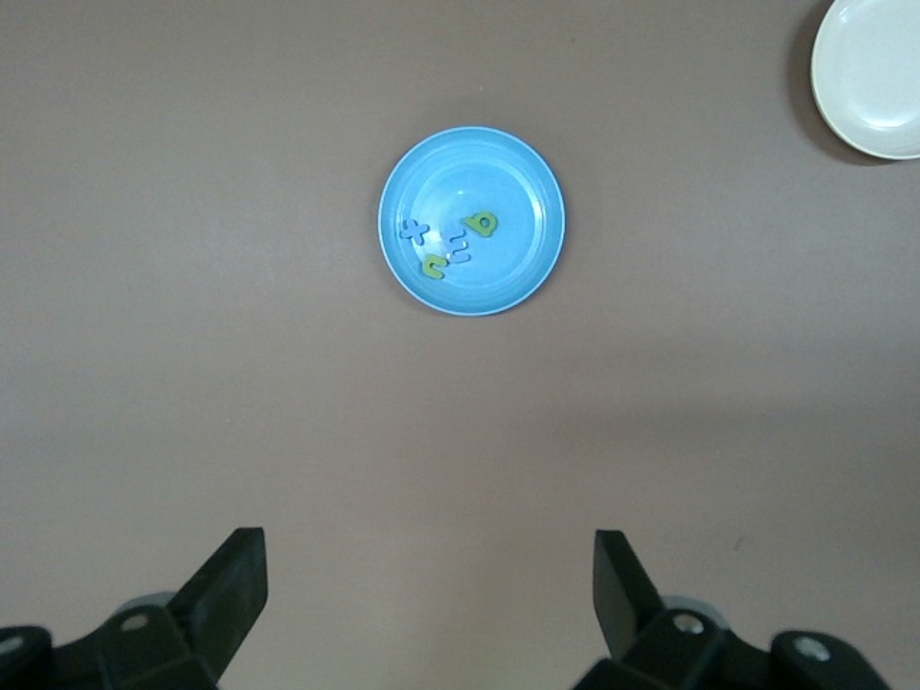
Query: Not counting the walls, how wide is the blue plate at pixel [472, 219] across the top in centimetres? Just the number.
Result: 18.7
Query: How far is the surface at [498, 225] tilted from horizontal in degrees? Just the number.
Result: 1
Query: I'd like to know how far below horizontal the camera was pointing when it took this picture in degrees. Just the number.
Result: 84
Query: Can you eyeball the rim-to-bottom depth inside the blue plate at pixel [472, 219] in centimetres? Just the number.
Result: 1.7
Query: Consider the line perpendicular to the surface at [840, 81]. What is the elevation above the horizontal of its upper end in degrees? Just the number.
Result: 85
